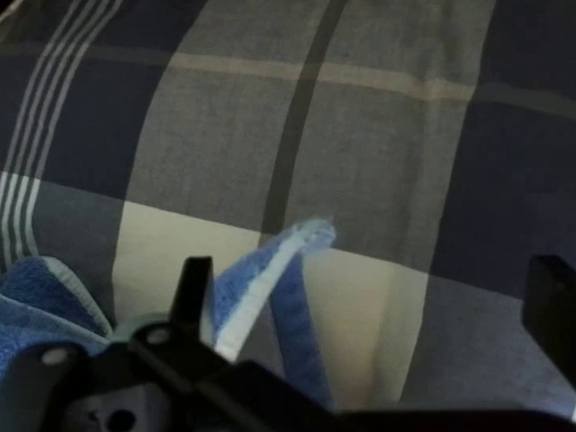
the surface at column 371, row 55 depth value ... 26 centimetres
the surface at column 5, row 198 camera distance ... 33 centimetres
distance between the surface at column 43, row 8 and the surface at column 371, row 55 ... 23 centimetres
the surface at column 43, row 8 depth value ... 37 centimetres
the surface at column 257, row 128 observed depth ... 27 centimetres
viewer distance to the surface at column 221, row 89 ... 29 centimetres
